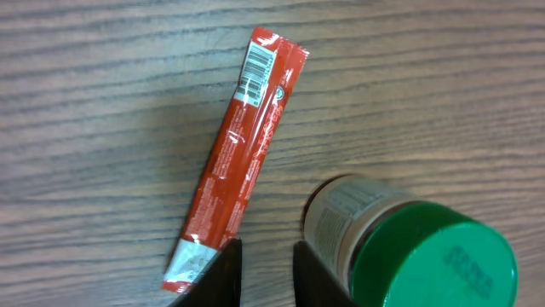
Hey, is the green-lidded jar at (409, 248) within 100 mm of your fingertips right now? Yes
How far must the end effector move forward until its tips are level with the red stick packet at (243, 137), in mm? 71 mm along the approach axis.
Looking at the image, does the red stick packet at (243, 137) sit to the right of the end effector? No
